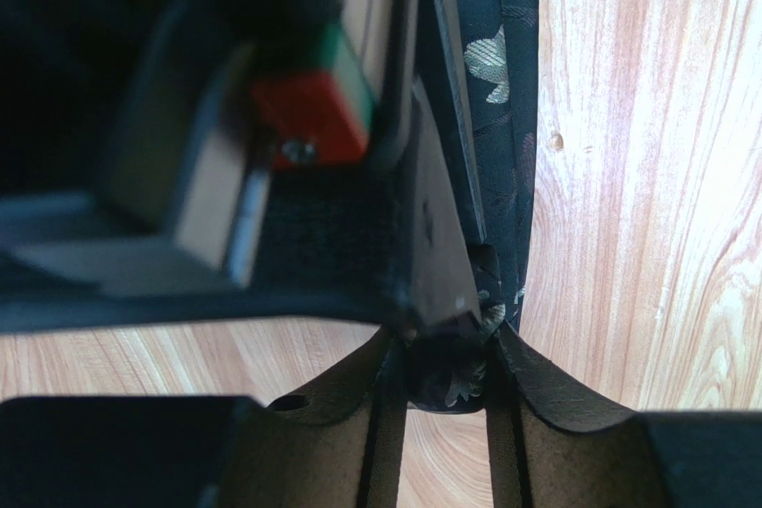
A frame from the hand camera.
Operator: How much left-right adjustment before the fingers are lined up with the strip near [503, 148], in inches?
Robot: right 0.6 in
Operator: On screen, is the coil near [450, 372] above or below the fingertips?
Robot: below
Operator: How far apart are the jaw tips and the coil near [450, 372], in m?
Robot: 0.032 m
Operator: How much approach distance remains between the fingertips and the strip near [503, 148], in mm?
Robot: 19 mm
